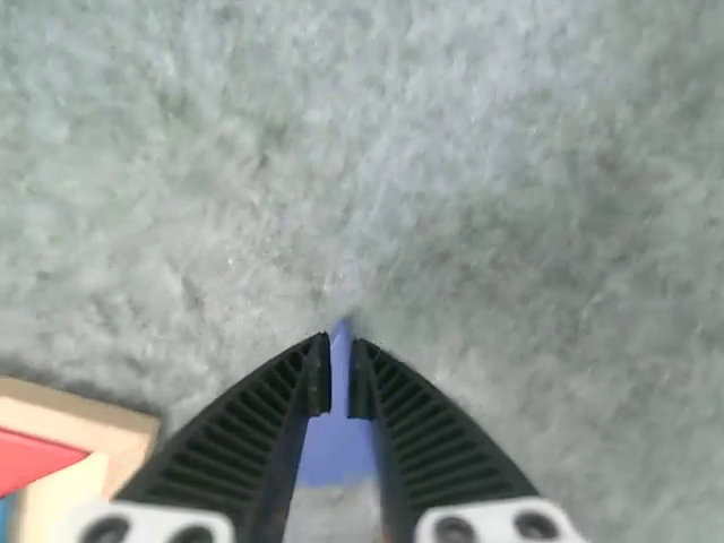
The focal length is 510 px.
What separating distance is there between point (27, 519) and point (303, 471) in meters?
0.090

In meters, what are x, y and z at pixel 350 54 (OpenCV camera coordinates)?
(-0.006, -0.054, 0.128)

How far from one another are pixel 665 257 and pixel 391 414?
0.098 m

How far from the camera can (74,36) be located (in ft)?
0.408

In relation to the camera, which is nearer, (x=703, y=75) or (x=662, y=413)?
(x=703, y=75)

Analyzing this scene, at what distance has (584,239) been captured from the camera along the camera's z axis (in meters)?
0.144

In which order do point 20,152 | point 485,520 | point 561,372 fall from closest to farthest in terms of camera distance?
1. point 485,520
2. point 20,152
3. point 561,372

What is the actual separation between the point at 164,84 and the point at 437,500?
114mm

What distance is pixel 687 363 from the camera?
15.7 centimetres

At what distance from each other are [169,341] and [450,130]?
9.8 centimetres

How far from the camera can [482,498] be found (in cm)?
8.1

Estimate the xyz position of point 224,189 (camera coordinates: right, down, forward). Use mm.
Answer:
(-39, -22, 136)

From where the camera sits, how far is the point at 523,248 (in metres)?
0.144

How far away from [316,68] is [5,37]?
7.6 cm

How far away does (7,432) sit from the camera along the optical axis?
5.66 inches

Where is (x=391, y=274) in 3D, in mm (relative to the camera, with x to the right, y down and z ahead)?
(5, 1, 145)

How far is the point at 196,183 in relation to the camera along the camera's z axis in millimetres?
135

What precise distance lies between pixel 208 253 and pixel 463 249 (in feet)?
0.232

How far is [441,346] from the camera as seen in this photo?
0.152 meters

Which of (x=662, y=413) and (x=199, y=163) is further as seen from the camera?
(x=662, y=413)

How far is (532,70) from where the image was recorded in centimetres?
13.1

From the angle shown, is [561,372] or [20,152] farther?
[561,372]

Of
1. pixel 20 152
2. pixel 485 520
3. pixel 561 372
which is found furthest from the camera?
pixel 561 372
